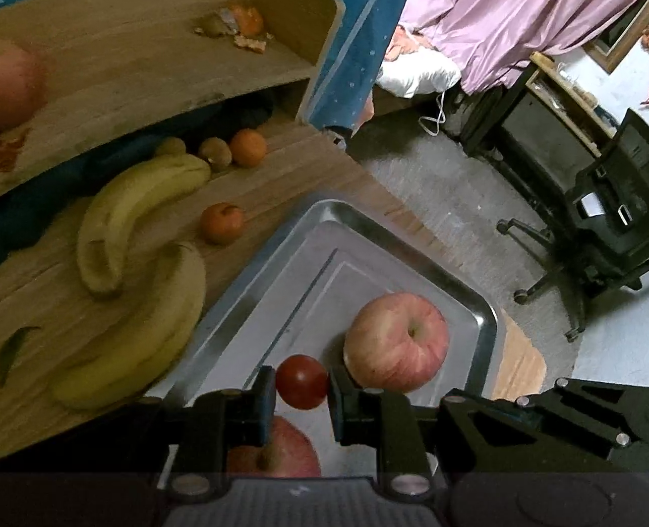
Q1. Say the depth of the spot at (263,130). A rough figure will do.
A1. Somewhere near 34cm.

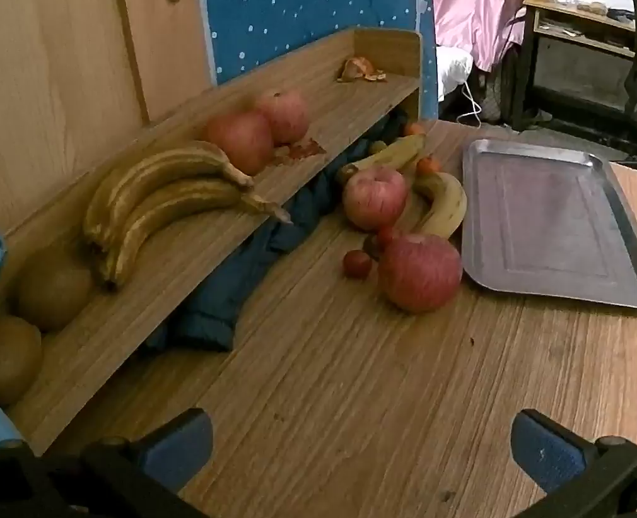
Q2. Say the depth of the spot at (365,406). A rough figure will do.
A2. Somewhere near 31cm.

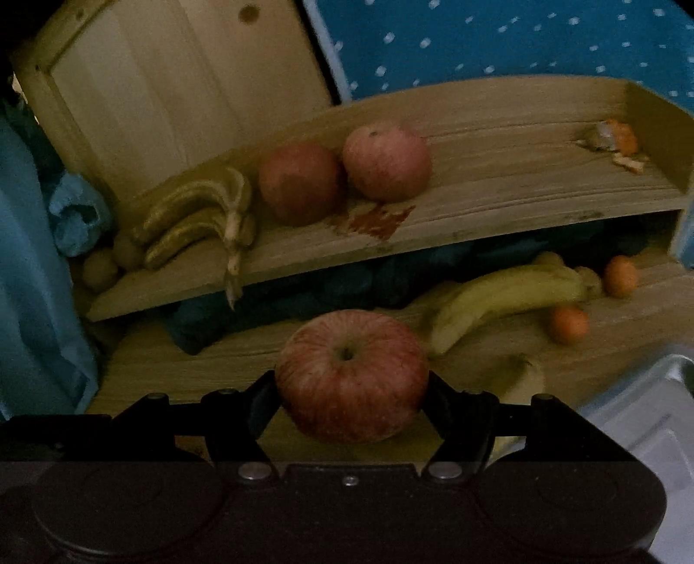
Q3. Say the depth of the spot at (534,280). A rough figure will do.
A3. Somewhere near 20cm.

